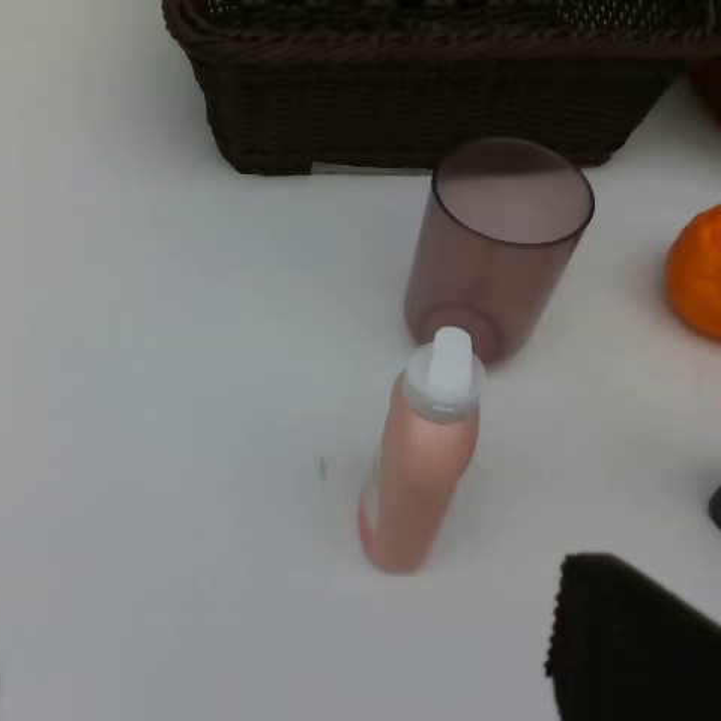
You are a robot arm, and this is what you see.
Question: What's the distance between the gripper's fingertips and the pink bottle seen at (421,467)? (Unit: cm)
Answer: 22.0cm

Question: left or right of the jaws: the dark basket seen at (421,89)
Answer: Right

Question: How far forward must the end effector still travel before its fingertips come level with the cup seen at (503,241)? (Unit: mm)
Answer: 265mm

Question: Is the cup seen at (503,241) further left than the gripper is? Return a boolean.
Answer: False

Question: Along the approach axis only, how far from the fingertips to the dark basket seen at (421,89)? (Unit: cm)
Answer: 39.3cm

